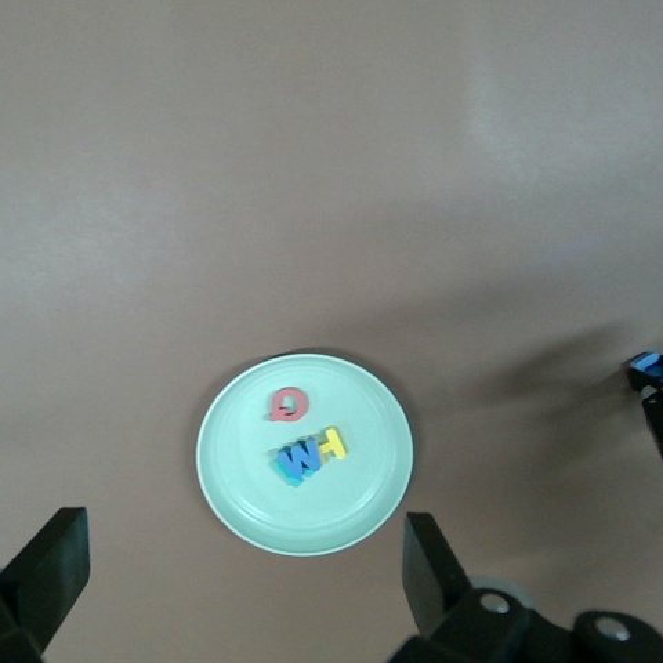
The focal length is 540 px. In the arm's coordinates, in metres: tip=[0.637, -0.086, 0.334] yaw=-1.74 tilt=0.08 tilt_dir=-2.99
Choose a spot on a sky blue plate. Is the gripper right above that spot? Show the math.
Sky blue plate: pixel (346, 500)
Where the gripper would land: (261, 346)
Error right in the picture: about 0.079 m
Error up in the picture: about -0.156 m
Picture right, in the arm's axes = (cos(yaw), sin(yaw)) = (cos(-1.74), sin(-1.74)) = (-0.168, -0.986)
Picture up, in the arm's axes = (-sin(yaw), cos(yaw)) = (0.986, -0.168)
Move = error right * picture right + error up * picture up = 0.079 * (-0.168, -0.986) + (-0.156) * (0.986, -0.168) = (-0.167, -0.052) m
New position = tip + move = (0.637, -0.086) + (-0.167, -0.052) = (0.470, -0.138) m
Length of the move = sqrt((-0.167)^2 + (-0.052)^2) = 0.175 m
Lined up (within 0.02 m)? 0.175 >= 0.02, so no
